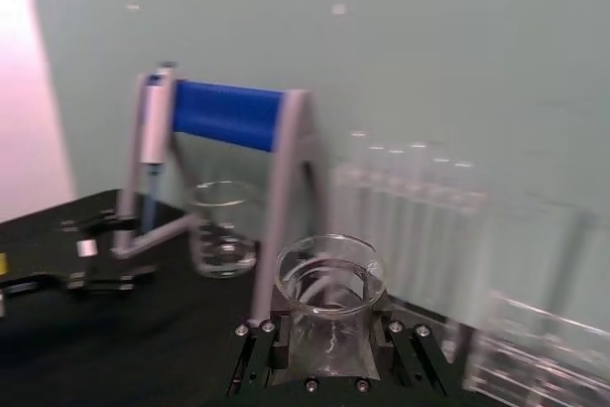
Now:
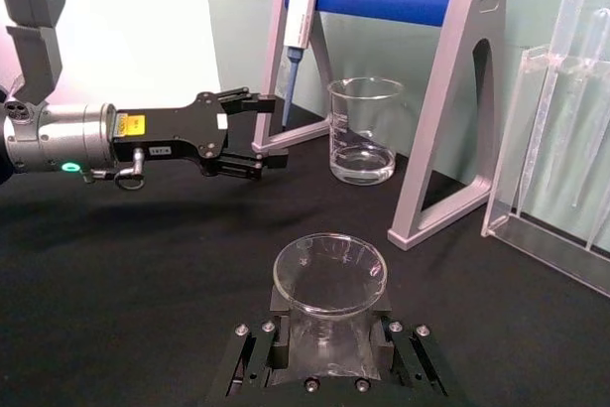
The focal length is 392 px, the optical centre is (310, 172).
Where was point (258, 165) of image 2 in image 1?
[126, 286]
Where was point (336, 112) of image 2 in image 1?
[198, 217]
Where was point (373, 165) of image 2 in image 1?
[237, 257]
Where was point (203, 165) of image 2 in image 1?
[69, 293]
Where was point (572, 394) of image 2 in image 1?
out of view
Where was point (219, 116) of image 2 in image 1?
[83, 243]
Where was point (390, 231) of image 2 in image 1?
[253, 321]
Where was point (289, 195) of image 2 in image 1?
[158, 299]
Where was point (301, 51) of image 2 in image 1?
[159, 165]
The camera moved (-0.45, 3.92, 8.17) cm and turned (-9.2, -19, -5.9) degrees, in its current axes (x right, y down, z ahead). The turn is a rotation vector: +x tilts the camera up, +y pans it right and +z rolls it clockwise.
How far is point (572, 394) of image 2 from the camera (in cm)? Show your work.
Match in image 1: out of view, so can't triangulate
Estimated depth ≈ 25.5 cm
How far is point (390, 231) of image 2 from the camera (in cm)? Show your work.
Match in image 1: (253, 321)
Lens distortion: small
Without the rotation = (253, 321) rotated by (9.2, 19, 5.9) degrees = (373, 253)
Parallax in y = 253 - 231 = 22 px
Pixels from centre = 253 - 172 = 81 px
Depth = (focal length × move down - pixels from centre × move ahead) / parallax = (392 × 3.92 - 81 × 8.17) / 22 = (1536.64 - 661.77) / 22 = 874.87 / 22 = 39.8 cm
